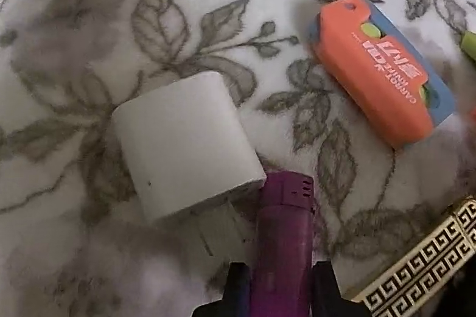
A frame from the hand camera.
Give me the depth of the purple lighter. Roughly is fine. Reply in plain English.
Depth: 13 centimeters.
How wide must the gripper open to fit around the white charger at (187, 151)? Roughly is fine. Reply in plain English.
Around 4 centimeters across.
